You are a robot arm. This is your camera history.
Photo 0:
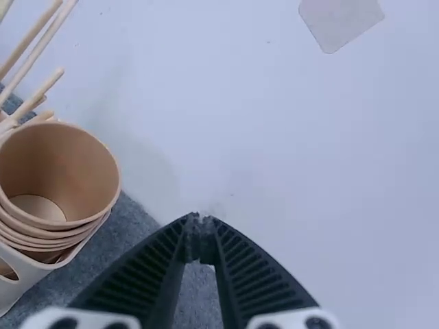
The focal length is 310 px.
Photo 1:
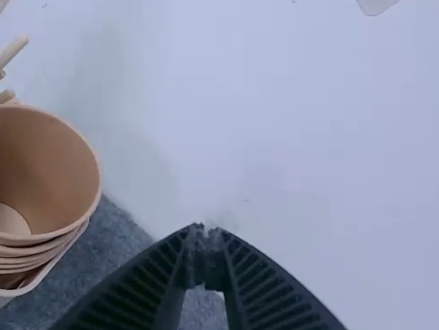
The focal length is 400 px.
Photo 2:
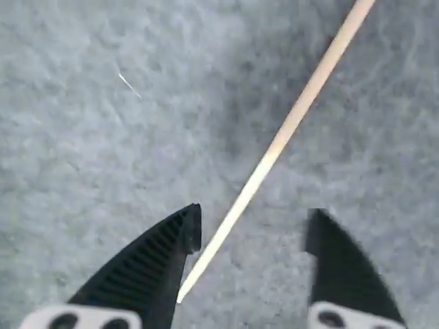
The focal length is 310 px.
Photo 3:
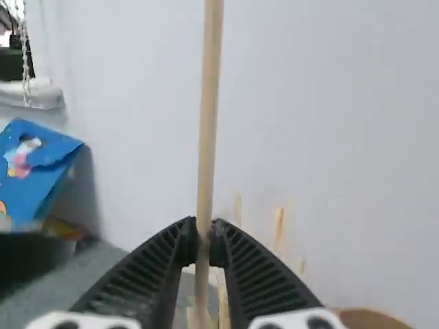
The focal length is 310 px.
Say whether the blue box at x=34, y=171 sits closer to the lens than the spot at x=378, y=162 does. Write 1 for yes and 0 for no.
0

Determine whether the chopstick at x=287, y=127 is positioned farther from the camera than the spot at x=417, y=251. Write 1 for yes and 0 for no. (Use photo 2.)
0

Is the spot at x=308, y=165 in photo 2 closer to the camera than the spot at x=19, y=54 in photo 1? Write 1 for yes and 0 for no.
1

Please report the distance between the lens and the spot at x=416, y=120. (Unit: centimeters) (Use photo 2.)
13.6cm

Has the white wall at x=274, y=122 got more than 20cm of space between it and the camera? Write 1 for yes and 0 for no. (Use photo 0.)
1

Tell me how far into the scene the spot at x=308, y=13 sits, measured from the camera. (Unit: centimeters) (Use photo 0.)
30.3cm

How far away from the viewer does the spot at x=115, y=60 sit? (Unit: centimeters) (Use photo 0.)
37.0cm

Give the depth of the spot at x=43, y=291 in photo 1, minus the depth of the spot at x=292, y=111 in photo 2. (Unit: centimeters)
23.9cm

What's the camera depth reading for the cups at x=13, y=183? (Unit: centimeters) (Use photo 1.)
25.8cm

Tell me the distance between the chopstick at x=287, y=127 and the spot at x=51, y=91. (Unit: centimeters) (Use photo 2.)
10.5cm

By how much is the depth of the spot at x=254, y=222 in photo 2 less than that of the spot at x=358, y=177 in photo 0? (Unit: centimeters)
21.6cm

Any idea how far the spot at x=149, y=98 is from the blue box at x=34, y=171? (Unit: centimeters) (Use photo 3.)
23.9cm

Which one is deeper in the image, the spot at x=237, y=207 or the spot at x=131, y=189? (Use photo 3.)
the spot at x=131, y=189

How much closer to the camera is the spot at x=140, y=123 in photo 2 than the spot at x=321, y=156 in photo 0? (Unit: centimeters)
23.1cm

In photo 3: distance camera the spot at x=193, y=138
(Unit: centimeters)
43.0cm

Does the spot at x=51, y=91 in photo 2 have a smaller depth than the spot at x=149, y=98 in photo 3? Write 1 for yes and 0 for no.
1

